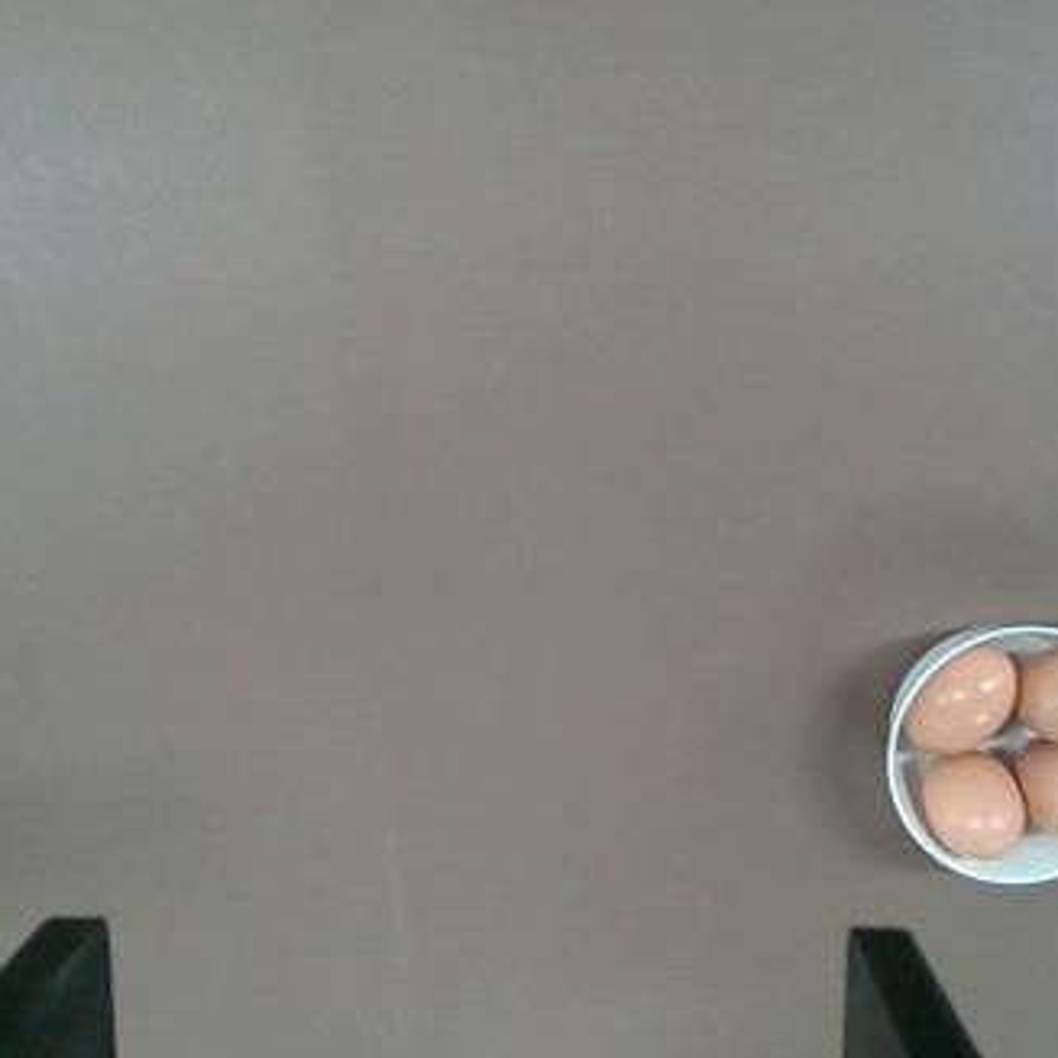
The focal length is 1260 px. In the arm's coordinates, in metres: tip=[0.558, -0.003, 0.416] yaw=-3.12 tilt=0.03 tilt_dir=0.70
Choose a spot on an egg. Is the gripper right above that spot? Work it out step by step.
Egg: pixel (962, 703)
Going straight down, the gripper lands at: (560, 504)
Gap right in the image ≈ 0.174 m
Gap up in the image ≈ -0.083 m
Image right, in the arm's axes = (cos(yaw), sin(yaw)) = (cos(-3.12), sin(-3.12)) = (-1.000, -0.022)
Image up, in the arm's axes = (-sin(yaw), cos(yaw)) = (0.022, -1.000)
Move = gap right × image right + gap up × image up = 0.174 × (-1.000, -0.022) + (-0.083) × (0.022, -1.000) = (-0.176, 0.079) m
Goal = tip + move = (0.558, -0.003) + (-0.176, 0.079) = (0.382, 0.076) m
Distance to move = √((-0.176)² + 0.079²) = 0.193 m
Lined up (within 0.02 m)? 0.193 ≥ 0.02, so no
